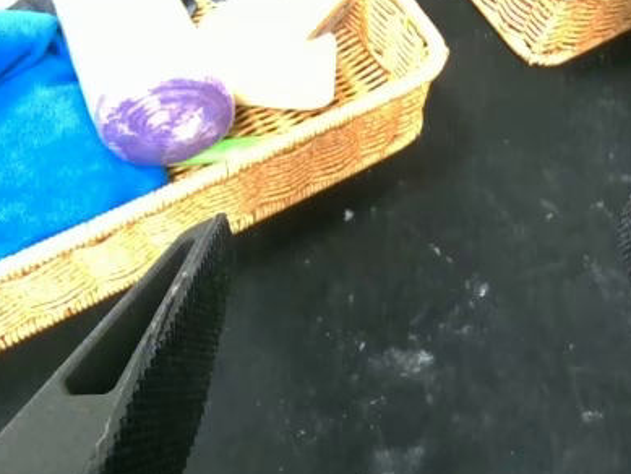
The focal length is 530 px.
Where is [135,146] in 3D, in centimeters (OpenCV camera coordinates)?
(-8.5, -4.3, 26.6)

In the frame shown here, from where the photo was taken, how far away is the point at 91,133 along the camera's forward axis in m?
0.27

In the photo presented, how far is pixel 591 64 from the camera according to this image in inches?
14.28

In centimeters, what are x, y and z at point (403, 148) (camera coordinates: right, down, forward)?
(5.7, -5.6, 33.0)

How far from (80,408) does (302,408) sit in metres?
0.20

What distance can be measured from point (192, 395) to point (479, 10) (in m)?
0.37

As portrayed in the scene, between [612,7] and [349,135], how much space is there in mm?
216

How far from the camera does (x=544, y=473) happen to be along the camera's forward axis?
250mm

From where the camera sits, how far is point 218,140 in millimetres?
284

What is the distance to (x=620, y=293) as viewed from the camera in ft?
0.95

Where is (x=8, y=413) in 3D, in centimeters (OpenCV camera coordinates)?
(-14.4, 8.4, 26.8)

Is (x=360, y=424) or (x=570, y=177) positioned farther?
(x=570, y=177)

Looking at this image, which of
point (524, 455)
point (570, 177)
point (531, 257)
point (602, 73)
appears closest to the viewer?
point (524, 455)

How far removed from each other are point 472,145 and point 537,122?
5.2 centimetres

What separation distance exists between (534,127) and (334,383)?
0.21m

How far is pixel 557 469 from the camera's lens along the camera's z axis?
251mm

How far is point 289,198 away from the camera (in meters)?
0.30

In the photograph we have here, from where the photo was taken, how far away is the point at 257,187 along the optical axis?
277 millimetres

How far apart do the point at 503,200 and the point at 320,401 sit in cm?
16.4

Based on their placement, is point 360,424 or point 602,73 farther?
point 602,73

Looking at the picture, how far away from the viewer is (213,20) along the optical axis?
30.4 cm

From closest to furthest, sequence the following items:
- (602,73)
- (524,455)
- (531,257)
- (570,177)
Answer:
(524,455)
(531,257)
(570,177)
(602,73)

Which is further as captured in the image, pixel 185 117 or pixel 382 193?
pixel 382 193
